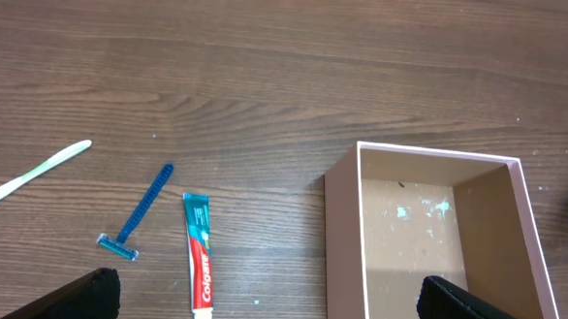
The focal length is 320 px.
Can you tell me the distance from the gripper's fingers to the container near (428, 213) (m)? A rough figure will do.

Something like 0.38 m.

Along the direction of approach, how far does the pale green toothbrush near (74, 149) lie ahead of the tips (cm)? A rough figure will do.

The pale green toothbrush near (74, 149) is 27 cm ahead.

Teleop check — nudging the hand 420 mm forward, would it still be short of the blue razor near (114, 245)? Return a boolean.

False

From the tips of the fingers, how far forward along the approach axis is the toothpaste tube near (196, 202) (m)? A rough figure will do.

Something like 0.24 m.

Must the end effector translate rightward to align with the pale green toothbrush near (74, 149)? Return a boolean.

False

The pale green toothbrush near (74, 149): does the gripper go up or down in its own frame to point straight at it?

In the gripper's own frame, pointing straight at the pale green toothbrush near (74, 149) requires the gripper to move down.

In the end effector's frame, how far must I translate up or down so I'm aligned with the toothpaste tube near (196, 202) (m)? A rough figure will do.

The up/down move of the end effector in its own frame that lines it up with the toothpaste tube near (196, 202) is 0.11 m down.

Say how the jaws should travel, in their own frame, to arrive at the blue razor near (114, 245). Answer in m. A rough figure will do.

The fingertips will meet the blue razor near (114, 245) after a gripper-frame move of 0.16 m left, 0.14 m down and 0.20 m forward.

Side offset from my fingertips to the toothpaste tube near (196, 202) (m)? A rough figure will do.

For the toothpaste tube near (196, 202): 0.08 m left.

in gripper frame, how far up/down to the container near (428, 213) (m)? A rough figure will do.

The up/down offset of the container near (428, 213) from the tool axis, in the gripper's frame, is 0.15 m down.

